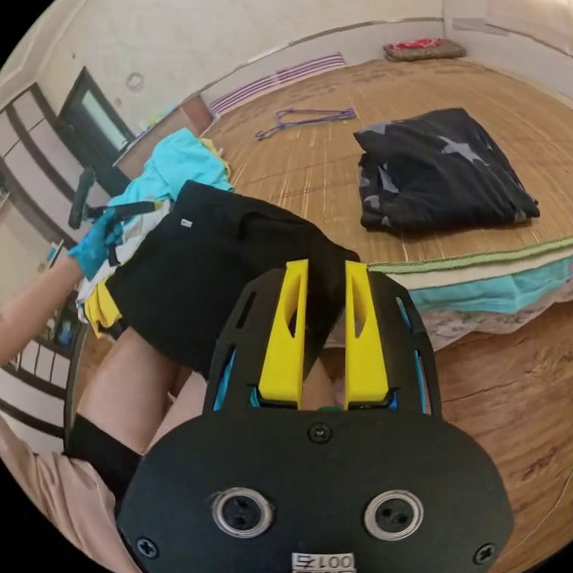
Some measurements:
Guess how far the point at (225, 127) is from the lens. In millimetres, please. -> The camera is 1244 mm from the point at (225, 127).
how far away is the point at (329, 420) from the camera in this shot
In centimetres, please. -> 5 cm from the camera.
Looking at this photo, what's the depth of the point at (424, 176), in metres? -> Somewhere near 0.22 m.
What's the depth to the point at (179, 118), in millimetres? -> It's roughly 1442 mm from the lens.
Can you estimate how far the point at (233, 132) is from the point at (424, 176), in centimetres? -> Somewhere around 118 cm.
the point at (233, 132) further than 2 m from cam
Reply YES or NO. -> NO
